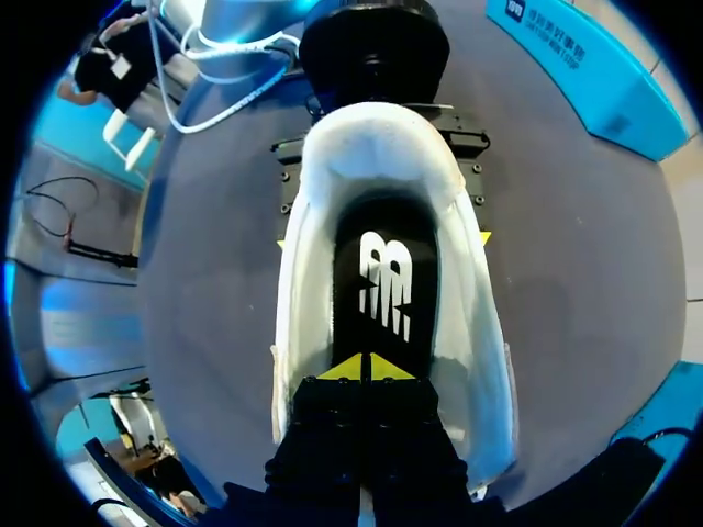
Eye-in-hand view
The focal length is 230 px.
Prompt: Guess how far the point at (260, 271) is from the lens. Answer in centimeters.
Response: Roughly 17.8 cm

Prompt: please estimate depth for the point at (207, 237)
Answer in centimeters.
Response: Roughly 19.1 cm

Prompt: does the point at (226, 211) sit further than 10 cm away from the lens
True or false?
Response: True

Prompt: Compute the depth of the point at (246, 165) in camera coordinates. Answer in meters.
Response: Roughly 0.195 m

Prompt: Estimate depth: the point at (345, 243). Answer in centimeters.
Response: Roughly 12.1 cm

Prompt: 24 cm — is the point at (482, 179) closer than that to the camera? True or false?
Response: True

